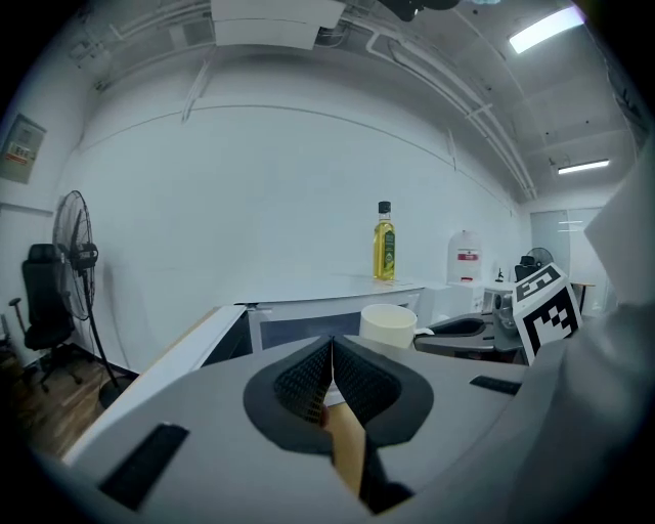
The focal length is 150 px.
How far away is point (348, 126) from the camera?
0.96 meters

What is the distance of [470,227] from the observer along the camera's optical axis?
1435 millimetres

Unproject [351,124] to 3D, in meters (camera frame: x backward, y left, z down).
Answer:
(-0.966, -0.176, -1.062)

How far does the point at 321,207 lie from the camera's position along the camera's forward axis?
3.011ft

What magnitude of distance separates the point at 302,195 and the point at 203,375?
3.105 ft

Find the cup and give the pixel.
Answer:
(390, 324)

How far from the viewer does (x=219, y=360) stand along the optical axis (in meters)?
0.09

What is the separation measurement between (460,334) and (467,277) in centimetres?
147.5

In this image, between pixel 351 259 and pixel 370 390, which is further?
pixel 351 259

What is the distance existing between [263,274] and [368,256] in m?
0.68

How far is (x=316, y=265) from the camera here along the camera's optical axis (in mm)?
921

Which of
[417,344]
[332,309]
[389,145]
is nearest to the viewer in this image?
[417,344]

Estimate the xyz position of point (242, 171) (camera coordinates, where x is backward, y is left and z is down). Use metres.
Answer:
(-0.769, 0.513, -0.527)

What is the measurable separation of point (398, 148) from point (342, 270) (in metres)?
1.16

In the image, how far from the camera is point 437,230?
1234mm

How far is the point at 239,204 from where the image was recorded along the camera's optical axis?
0.78 m

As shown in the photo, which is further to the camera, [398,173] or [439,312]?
[398,173]

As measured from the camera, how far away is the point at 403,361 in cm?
6.6
